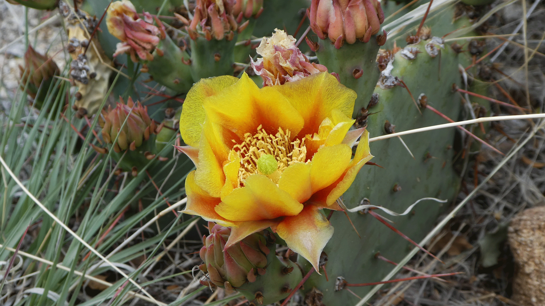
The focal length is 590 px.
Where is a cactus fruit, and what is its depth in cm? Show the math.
Position in the image: (247, 265)
Endpoints: (203, 246), (293, 287)
Size in the image = sqrt((293 - 203)^2 + (287 - 246)^2) = 99 px
True size ≈ 4.2 cm
Distance from the camera = focal length * true size / size in the image = 590 * 4.2 / 99 = 25.0 cm
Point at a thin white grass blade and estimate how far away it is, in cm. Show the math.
Position in the image: (387, 209)
Endpoints: (343, 208), (446, 201)
Size in the image = sqrt((446 - 343)^2 + (208 - 201)^2) = 103 px
True size ≈ 4.6 cm
Distance from the camera = focal length * true size / size in the image = 590 * 4.6 / 103 = 26.3 cm
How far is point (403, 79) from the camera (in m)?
0.303
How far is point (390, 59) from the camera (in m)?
0.305
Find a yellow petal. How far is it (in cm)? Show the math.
Position in the image: (252, 109)
Endpoints: (204, 102), (302, 118)
Size in the image = sqrt((302 - 204)^2 + (118 - 102)^2) = 99 px
True size ≈ 4.0 cm
Distance from the camera = focal length * true size / size in the image = 590 * 4.0 / 99 = 23.8 cm
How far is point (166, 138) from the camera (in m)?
0.361
